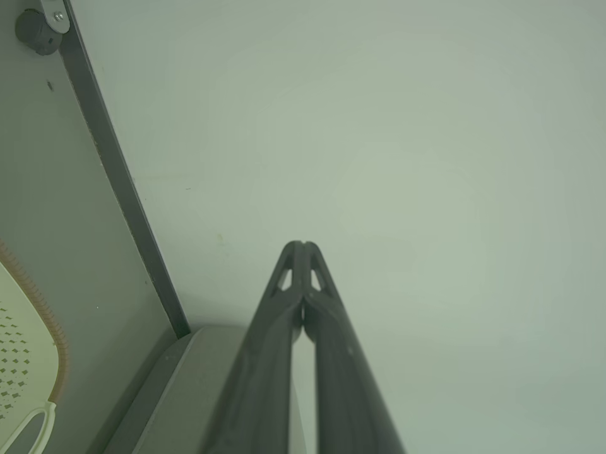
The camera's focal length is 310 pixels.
I want to know how far the spot at pixel 106,66 is from the camera. Use centimeters. Round it.
Answer:
In camera coordinates, the spot at pixel 106,66 has a depth of 56 cm.
I want to know how far the spot at pixel 518,344 is from the camera. Use centimeters. Round it.
Answer:
In camera coordinates, the spot at pixel 518,344 has a depth of 72 cm.
I want to know how far the spot at pixel 455,28 is from the camera. Use centimeters. Round it.
Answer:
In camera coordinates, the spot at pixel 455,28 has a depth of 48 cm.
